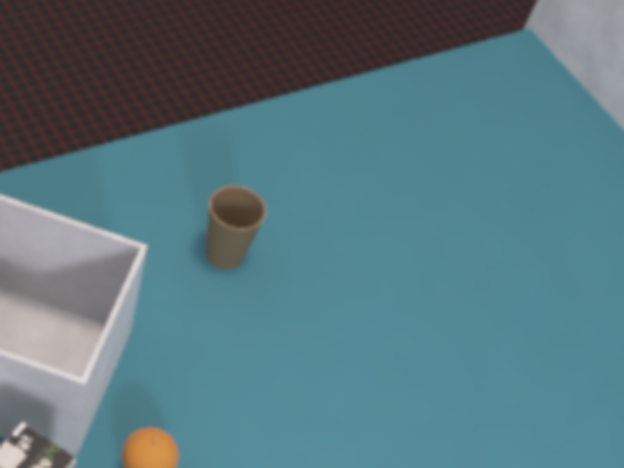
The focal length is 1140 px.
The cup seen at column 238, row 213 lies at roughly 1.5 m from the camera.
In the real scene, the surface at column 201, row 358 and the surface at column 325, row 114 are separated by 0.5 m, point to point.
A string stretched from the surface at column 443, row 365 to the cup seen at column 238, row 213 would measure 0.3 m.
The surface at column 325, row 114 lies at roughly 1.7 m from the camera.
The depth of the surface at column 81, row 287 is 1.4 m.
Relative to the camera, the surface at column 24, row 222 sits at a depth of 1.3 m.
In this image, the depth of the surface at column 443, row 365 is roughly 1.5 m.
